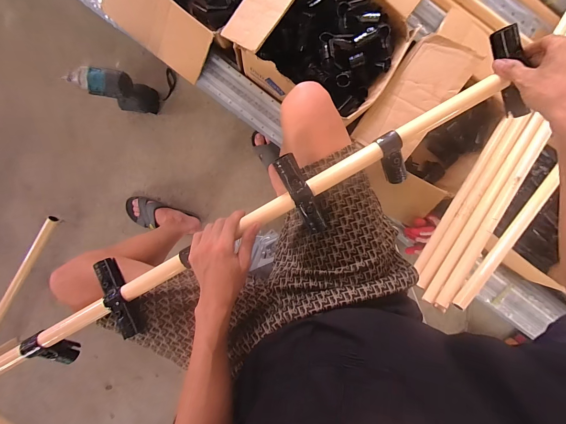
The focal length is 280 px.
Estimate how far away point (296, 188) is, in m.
0.427
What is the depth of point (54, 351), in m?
0.469
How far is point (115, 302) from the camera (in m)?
0.442
